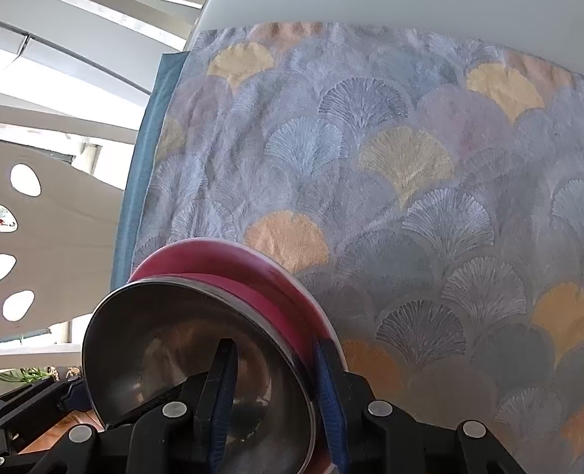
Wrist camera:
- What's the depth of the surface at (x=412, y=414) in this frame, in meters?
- It's about 0.16 meters away.
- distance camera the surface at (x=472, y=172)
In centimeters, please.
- Its depth is about 16 centimeters.
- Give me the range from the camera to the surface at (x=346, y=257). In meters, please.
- About 0.18 meters from the camera.
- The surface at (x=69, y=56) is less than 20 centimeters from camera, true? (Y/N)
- N
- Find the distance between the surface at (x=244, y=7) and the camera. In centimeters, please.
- Depth: 22 centimeters.
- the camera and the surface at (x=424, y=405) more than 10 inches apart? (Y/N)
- N
